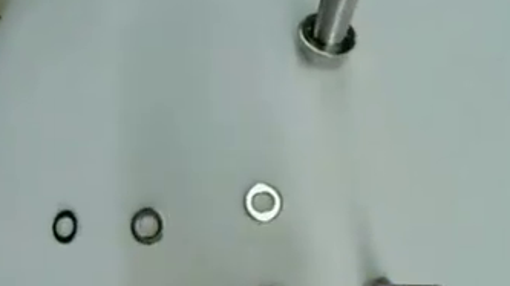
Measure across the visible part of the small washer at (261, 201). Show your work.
True span: about 1.9 cm
Edge pixels: (249, 189), (276, 216)
Span in the image = sqrt((276 - 249)^2 + (216 - 189)^2) = 38 px
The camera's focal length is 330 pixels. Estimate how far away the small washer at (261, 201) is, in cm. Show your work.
Distance from the camera = focal length * true span / span in the image = 330 * 1.9 / 38 = 16.5 cm
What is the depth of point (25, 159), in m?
0.171
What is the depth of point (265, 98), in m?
0.182
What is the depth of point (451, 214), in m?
0.160
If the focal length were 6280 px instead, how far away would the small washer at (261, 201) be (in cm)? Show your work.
Distance from the camera = focal length * true span / span in the image = 6280 * 1.9 / 38 = 314.0 cm
